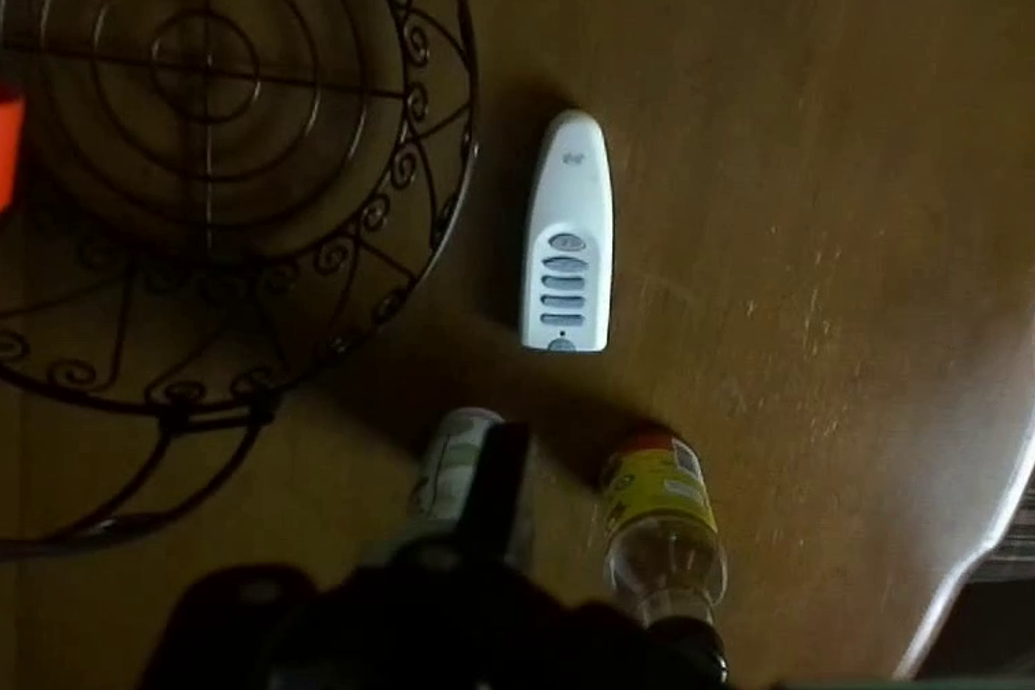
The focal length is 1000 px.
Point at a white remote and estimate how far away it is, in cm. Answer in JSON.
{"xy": [569, 240], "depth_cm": 53.9}
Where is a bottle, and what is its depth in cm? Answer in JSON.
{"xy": [666, 554], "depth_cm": 48.5}
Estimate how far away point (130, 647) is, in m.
0.639
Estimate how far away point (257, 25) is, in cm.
51.2
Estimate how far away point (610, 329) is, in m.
0.581
